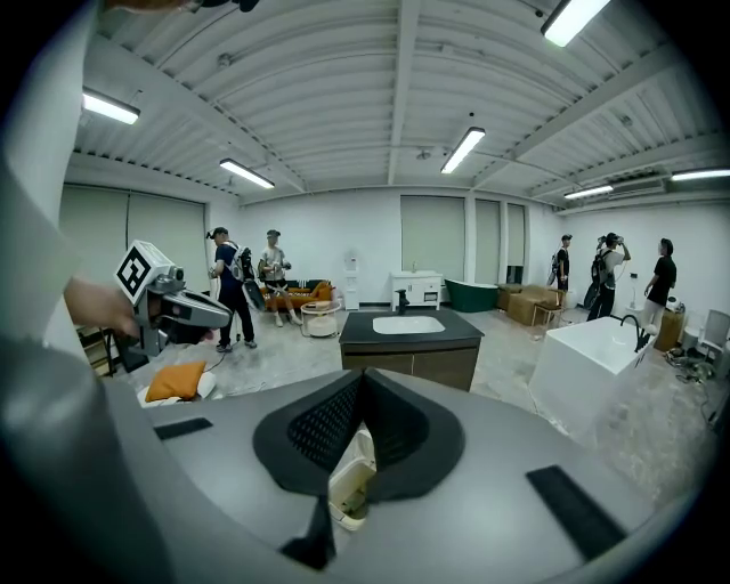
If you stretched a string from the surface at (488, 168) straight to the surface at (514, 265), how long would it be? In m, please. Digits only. 2.508
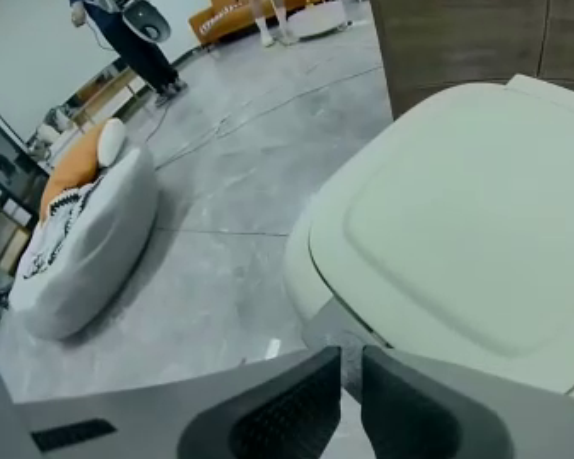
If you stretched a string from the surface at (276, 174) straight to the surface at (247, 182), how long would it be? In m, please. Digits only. 0.116
